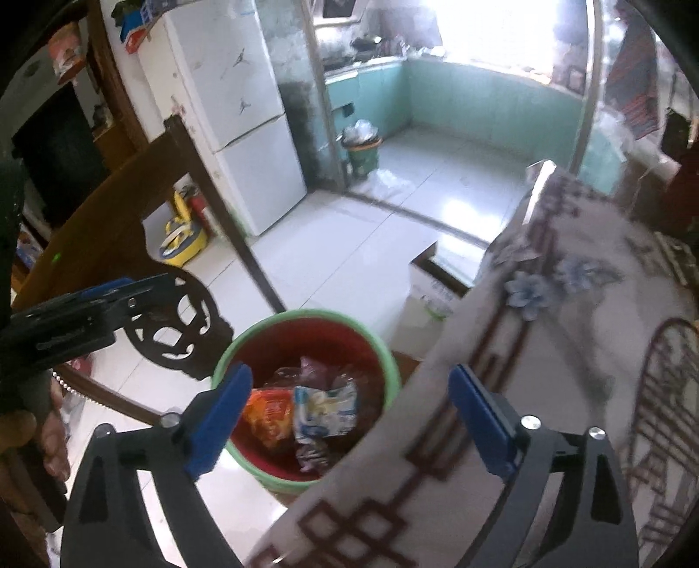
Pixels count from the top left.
**Can you see whether the surface at (191,112) or the surface at (201,180) is farther from the camera?**
Probably the surface at (191,112).

**Can you see whether the surface at (497,129) or the surface at (139,398) is farther from the camera?**
Probably the surface at (497,129).

**Can you see whether the surface at (178,184) or the surface at (413,116) is farther from the camera?**
Probably the surface at (413,116).

**Tell me how far into the scene the surface at (220,240) sits, measured from the camera.**
Its depth is about 5.3 feet.

